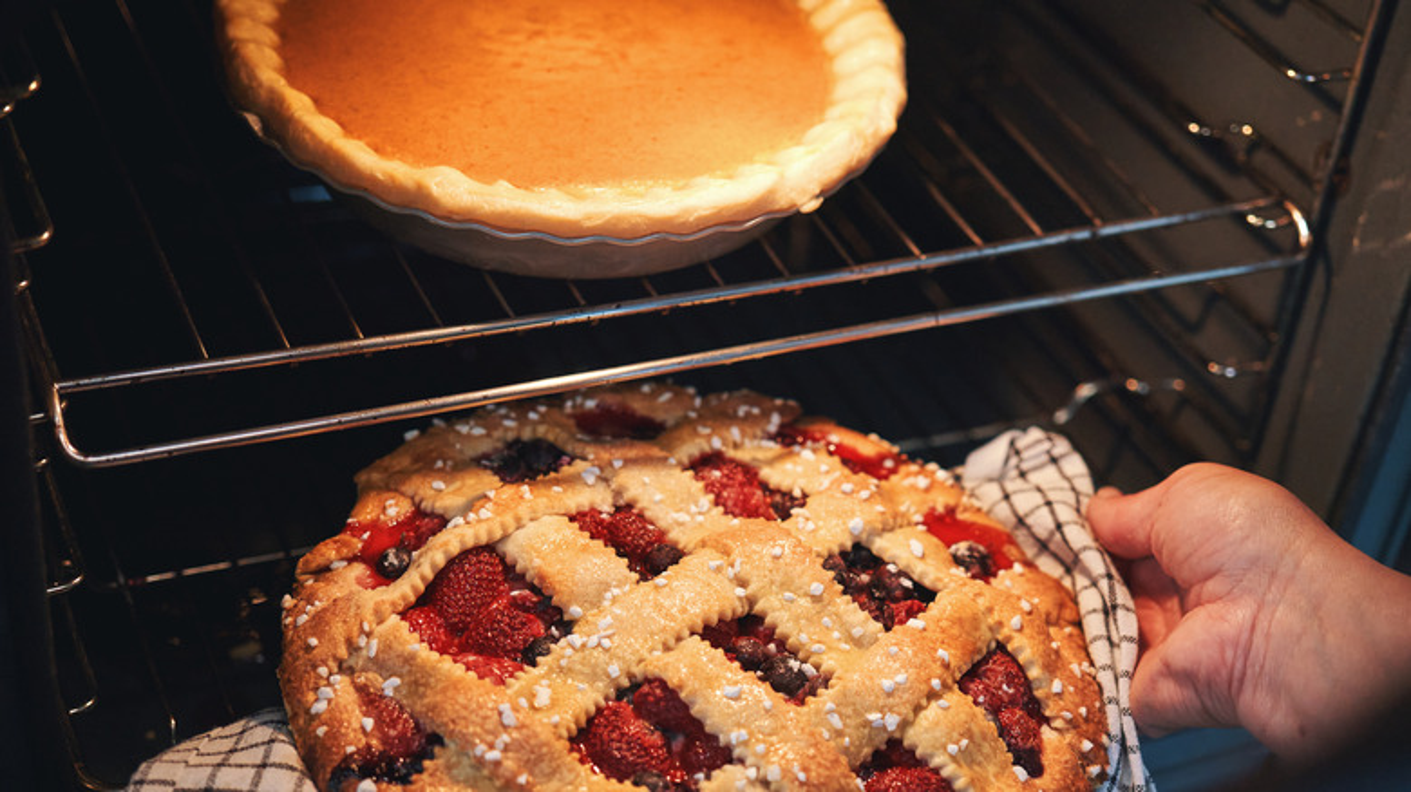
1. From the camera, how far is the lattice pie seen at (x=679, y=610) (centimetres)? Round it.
59 cm
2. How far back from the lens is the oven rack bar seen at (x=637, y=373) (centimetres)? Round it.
62 cm
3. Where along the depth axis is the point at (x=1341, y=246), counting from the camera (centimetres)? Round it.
67 cm
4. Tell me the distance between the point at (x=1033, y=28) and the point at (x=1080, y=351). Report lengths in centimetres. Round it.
15 cm
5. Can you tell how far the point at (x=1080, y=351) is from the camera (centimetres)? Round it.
84 cm
